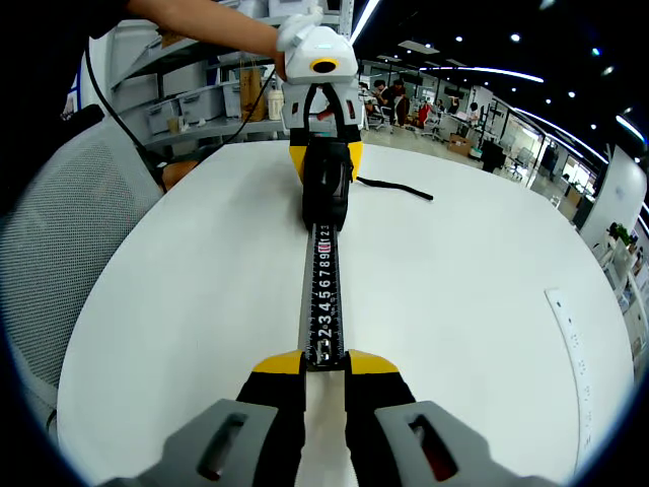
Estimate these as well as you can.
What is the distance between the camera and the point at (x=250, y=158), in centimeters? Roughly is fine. 38
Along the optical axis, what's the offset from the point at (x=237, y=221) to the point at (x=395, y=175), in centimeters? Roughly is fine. 12
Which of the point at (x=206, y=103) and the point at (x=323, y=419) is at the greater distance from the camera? point at (x=206, y=103)
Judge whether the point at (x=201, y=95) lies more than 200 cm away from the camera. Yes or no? No.
